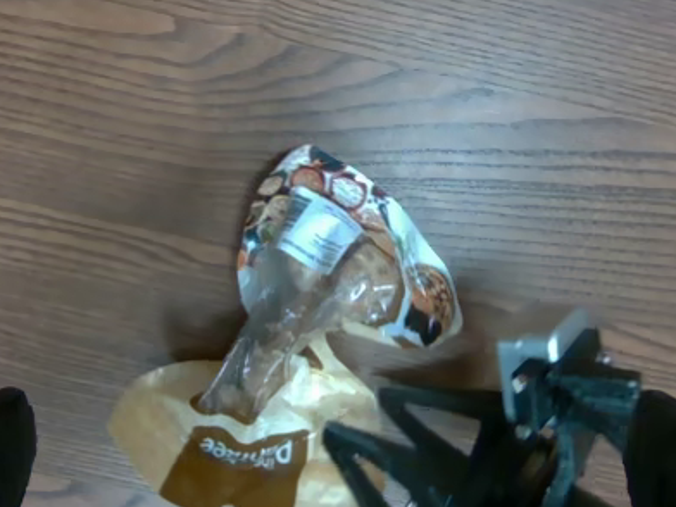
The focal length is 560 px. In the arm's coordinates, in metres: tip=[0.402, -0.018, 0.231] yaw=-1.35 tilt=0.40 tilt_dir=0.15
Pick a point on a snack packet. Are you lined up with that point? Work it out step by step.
Snack packet: at (218, 423)
Spot straight below the gripper: (307, 269)
Offset right in the image ≈ -0.045 m
Offset up in the image ≈ -0.079 m
Image right, in the arm's axes = (cos(yaw), sin(yaw)) = (cos(-1.35), sin(-1.35)) = (0.219, -0.976)
Image up, in the arm's axes = (-sin(yaw), cos(yaw)) = (0.976, 0.219)
Move = offset right × image right + offset up × image up = -0.045 × (0.219, -0.976) + (-0.079) × (0.976, 0.219) = (-0.087, 0.027) m
New position = tip + move = (0.402, -0.018) + (-0.087, 0.027) = (0.315, 0.009) m
Length of the move = √((-0.087)² + 0.027²) = 0.091 m
Lined up (within 0.02 m)? 0.091 ≥ 0.02, so no
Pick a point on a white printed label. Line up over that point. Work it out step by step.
White printed label: at (321, 230)
Spot straight below the gripper: (307, 269)
Offset right in the image ≈ 0.007 m
Offset up in the image ≈ 0.020 m
Image right, in the arm's axes = (cos(yaw), sin(yaw)) = (cos(-1.35), sin(-1.35)) = (0.219, -0.976)
Image up, in the arm's axes = (-sin(yaw), cos(yaw)) = (0.976, 0.219)
Move = offset right × image right + offset up × image up = 0.007 × (0.219, -0.976) + 0.020 × (0.976, 0.219) = (0.021, -0.002) m
New position = tip + move = (0.402, -0.018) + (0.021, -0.002) = (0.423, -0.020) m
Length of the move = √(0.021² + (-0.002)²) = 0.021 m
Already lined up (within 0.02 m)? 0.021 ≥ 0.02, so no
